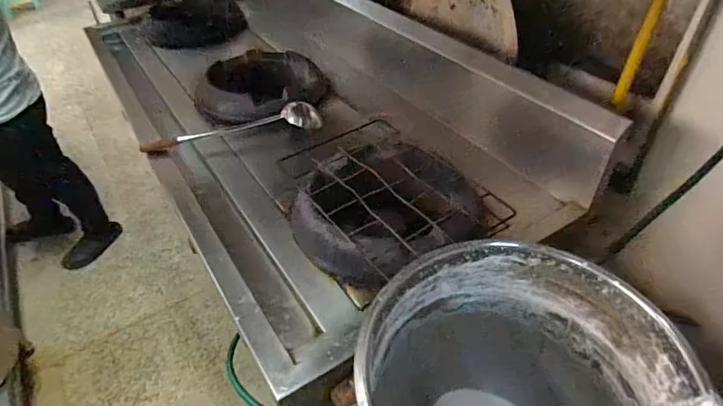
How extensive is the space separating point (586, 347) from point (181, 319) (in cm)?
155.6

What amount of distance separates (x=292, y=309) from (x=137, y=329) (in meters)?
1.139

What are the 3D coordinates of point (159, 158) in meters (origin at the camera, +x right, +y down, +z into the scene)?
(-0.586, -0.130, 1.321)

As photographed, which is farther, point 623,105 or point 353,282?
point 623,105

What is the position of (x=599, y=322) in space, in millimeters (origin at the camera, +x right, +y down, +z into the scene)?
(317, 159, 607)

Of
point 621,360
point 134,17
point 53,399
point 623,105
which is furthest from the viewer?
point 134,17

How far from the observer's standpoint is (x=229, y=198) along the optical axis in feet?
3.779

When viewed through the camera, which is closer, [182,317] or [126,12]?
[182,317]

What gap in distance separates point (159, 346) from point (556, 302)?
5.051ft

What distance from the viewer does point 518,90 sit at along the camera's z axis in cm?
108.8

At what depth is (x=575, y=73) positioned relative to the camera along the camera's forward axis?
1175 mm

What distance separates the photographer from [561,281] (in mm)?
620

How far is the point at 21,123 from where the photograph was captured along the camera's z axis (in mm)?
1612

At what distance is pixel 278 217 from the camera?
41.27 inches

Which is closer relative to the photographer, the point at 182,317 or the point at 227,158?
the point at 227,158

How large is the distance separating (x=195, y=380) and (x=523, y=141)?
4.377 ft

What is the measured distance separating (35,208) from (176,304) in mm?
713

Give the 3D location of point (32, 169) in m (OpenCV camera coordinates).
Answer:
(-1.298, -0.131, 1.794)

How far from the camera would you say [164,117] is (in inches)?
58.28

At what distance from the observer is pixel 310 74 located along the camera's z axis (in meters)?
1.445

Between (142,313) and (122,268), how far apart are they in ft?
0.861

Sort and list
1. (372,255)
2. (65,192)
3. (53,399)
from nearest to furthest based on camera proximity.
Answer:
(372,255) → (53,399) → (65,192)

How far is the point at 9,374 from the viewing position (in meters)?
1.395
